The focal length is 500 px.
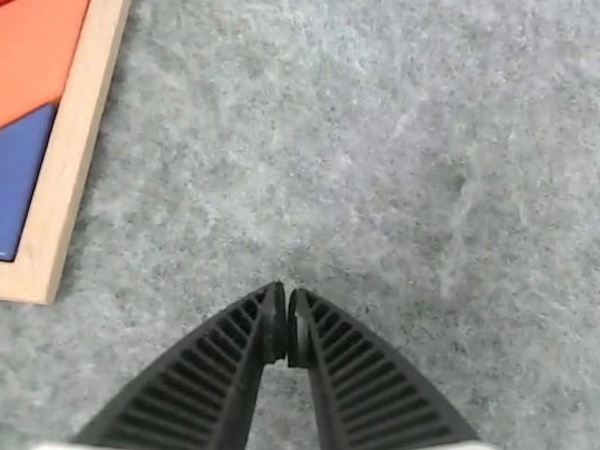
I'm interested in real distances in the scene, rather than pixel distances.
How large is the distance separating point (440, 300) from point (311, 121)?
0.076 metres

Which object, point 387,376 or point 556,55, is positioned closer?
point 387,376

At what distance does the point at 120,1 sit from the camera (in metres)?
0.166

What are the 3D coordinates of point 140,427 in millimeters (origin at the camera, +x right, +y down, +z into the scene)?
(-26, 33, 84)

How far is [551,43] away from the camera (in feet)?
0.659

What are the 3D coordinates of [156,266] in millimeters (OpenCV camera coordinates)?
(-45, 13, 159)

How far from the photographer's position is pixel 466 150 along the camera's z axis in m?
0.184

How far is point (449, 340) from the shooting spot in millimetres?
167

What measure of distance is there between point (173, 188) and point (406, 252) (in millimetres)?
81

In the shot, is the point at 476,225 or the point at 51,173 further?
the point at 476,225

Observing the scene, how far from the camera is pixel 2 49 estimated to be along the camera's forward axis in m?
0.157

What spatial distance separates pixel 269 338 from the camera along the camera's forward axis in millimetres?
113

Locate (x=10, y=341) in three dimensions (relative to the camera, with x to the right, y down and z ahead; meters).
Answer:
(-0.083, 0.034, 0.148)

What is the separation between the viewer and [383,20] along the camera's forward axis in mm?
191

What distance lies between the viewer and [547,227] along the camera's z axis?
0.182m

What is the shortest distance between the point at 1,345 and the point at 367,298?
110 millimetres

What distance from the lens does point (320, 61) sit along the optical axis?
18.3cm

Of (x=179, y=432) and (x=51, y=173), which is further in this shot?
(x=51, y=173)

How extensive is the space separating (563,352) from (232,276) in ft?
0.379

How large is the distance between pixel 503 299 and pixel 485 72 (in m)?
0.087

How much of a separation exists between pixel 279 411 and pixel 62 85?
0.121 meters

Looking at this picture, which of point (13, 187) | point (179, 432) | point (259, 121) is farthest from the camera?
point (259, 121)

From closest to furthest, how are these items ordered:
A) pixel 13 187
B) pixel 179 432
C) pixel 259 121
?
pixel 179 432 < pixel 13 187 < pixel 259 121
